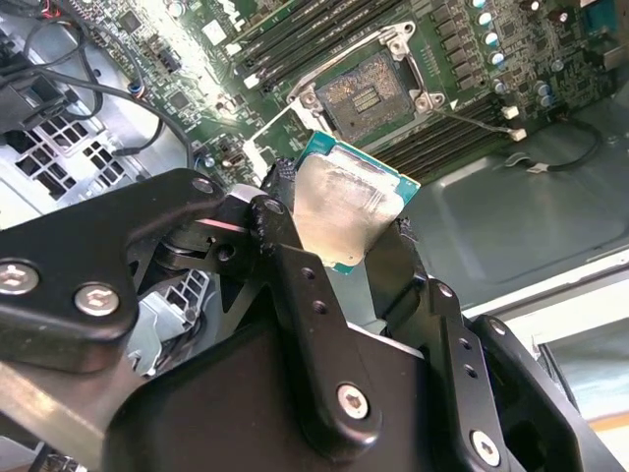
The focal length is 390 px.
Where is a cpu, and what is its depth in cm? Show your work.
Location: (346, 206)
Endpoints: (294, 181), (383, 230)
Apparent size = √((383 − 294)² + (230 − 181)²) = 102 px
True size ≈ 4.0 cm
Distance from the camera = focal length × true size ÷ apparent size = 390 × 4.0 ÷ 102 = 15.3 cm
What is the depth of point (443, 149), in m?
0.312
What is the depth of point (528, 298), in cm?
20.4
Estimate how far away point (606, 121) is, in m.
0.264
